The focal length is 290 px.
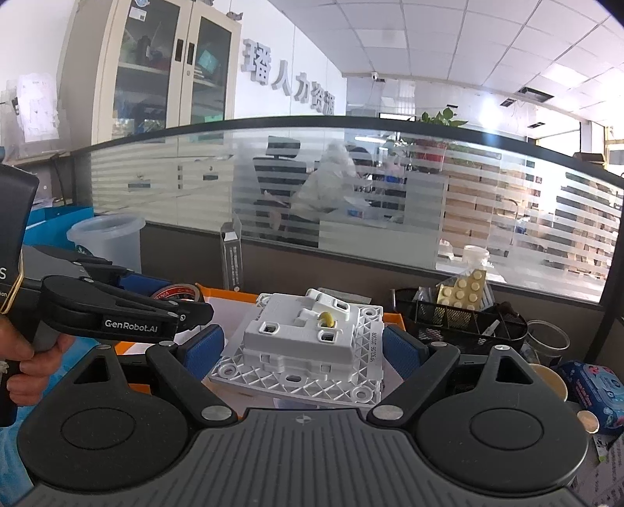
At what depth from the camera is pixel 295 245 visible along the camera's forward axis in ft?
1.604

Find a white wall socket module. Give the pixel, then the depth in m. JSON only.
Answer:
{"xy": [304, 343], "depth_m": 0.115}

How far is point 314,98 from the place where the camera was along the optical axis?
10.755 ft

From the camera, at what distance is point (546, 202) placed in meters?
0.303

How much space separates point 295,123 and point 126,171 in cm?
47.8

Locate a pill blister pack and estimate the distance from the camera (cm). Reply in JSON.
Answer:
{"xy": [462, 295], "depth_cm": 37.5}

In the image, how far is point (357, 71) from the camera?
3906 mm

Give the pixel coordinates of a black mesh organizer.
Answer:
[452, 316]

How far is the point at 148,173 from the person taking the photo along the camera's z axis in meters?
0.589

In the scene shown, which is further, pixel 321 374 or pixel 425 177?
pixel 425 177

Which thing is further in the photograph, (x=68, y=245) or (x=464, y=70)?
(x=464, y=70)

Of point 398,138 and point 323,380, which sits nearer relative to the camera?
point 323,380

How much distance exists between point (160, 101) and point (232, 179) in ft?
2.551

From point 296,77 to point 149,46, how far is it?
2349 millimetres

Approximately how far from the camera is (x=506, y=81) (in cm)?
279.4

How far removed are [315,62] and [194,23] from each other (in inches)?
106.21

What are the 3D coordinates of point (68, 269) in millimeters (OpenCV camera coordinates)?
(-166, 7, 159)

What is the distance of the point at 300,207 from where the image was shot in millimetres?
465

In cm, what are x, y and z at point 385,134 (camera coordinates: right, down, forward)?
(12.1, -17.9, 37.8)

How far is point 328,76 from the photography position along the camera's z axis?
3.560 metres
